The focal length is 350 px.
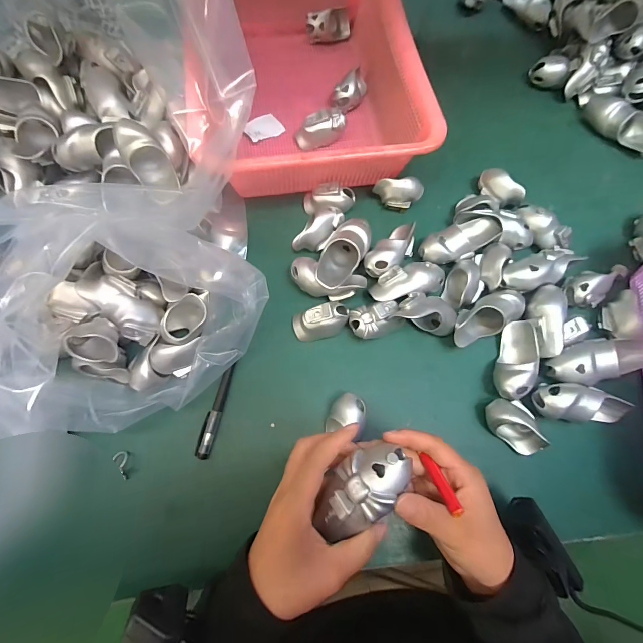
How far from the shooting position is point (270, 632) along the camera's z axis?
22.4 centimetres

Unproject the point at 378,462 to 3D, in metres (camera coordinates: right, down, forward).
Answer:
(0.038, 0.093, 0.231)

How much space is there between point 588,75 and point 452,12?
232mm

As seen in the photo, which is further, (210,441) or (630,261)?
(630,261)

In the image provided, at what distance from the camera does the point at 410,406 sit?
0.36 metres

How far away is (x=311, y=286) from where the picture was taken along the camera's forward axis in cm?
36.2

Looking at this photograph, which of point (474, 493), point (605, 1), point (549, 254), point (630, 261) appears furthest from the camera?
point (605, 1)

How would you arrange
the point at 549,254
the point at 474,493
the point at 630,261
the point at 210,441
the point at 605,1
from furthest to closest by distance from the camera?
1. the point at 605,1
2. the point at 630,261
3. the point at 549,254
4. the point at 210,441
5. the point at 474,493

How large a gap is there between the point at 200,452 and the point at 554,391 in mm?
336

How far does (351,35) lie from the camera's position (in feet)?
1.66

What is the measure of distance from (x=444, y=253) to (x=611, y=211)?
0.24 m

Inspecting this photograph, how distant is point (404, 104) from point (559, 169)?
0.23 m

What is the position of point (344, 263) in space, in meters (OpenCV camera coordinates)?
(0.026, -0.064, 0.387)

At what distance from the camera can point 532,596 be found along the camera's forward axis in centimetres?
24.4

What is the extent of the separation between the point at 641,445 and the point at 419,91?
1.406 ft

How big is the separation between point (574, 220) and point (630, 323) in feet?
0.49

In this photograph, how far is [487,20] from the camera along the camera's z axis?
1.770 ft

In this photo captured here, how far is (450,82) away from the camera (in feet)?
1.66

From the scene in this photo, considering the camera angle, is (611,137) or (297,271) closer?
(297,271)

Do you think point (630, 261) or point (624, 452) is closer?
point (624, 452)

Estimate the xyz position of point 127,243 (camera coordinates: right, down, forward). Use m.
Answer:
(-0.150, -0.061, 0.271)

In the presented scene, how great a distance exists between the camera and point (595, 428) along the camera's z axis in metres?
0.36

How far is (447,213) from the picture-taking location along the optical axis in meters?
0.42
